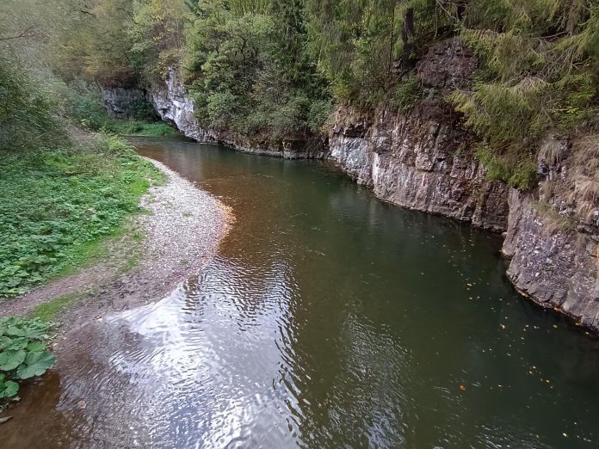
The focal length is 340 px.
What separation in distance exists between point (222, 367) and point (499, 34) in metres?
10.8

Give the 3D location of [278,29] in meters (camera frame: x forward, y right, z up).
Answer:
(25.91, -1.62, 15.29)

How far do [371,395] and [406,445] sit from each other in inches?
40.4

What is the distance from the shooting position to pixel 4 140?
13.3m

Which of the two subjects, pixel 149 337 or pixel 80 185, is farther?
pixel 80 185

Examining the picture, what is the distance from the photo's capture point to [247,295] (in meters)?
9.28

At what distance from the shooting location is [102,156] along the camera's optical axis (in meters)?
19.1

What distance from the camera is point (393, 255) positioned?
38.1 ft

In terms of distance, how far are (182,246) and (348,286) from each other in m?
5.82

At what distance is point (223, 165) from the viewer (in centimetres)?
2491

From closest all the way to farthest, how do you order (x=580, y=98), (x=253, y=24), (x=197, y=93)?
(x=580, y=98), (x=253, y=24), (x=197, y=93)

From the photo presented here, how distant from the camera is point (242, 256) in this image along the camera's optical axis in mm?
11370

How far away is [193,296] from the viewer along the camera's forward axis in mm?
9099

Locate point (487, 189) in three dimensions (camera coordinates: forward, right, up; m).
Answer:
(13.55, 7.82, 1.45)

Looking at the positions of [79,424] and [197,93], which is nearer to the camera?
[79,424]

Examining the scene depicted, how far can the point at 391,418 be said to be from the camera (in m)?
5.70

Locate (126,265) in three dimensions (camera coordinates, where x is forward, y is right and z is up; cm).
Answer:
(990, -491, -115)

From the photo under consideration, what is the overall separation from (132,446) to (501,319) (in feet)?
26.3

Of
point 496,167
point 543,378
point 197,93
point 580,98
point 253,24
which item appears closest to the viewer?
point 543,378

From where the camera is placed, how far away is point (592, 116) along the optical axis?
26.5ft

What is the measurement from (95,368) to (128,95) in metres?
45.7

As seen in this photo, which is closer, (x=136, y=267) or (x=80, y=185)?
(x=136, y=267)

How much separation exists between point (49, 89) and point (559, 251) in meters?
20.3
